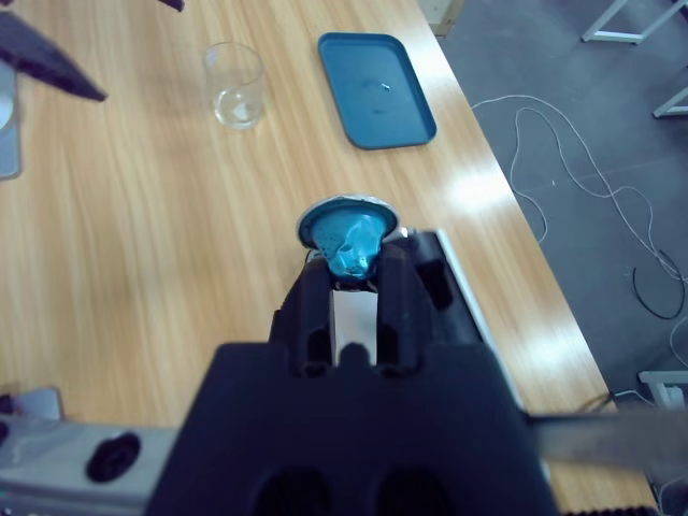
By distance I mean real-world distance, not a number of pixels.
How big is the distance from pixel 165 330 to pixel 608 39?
338.5 cm

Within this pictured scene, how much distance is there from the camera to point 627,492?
0.45 metres

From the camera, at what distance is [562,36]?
2165 millimetres

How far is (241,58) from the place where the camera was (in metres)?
0.45

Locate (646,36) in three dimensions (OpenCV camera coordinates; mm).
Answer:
(2352, -1893, 2408)

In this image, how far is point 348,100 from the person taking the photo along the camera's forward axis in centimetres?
53.6

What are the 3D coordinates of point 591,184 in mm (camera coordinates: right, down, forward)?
(1340, -494, 1776)

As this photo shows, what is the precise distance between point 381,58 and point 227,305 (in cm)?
51.6

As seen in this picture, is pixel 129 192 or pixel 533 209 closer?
pixel 129 192

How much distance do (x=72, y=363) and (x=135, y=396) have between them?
75 millimetres

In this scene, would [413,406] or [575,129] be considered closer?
[413,406]

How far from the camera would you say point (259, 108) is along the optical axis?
0.47 metres

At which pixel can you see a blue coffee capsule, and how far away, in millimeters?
(350, 243), 104 millimeters

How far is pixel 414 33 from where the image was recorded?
0.63m

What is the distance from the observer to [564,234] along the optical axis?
63.17 inches

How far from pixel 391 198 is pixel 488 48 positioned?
2.02 m

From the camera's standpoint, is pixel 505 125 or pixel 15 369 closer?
pixel 15 369

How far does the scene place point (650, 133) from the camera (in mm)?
2095
